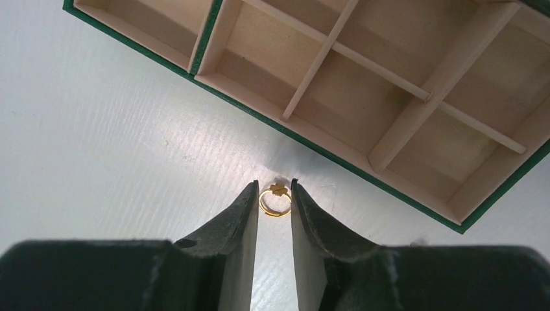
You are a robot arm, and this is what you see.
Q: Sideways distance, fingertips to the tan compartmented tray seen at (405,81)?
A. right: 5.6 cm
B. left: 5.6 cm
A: A
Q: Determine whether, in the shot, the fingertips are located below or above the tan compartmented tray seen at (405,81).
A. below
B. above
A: A
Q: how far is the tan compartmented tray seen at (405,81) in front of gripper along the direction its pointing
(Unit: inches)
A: 0.7 in
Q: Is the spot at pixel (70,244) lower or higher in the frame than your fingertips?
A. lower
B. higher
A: A
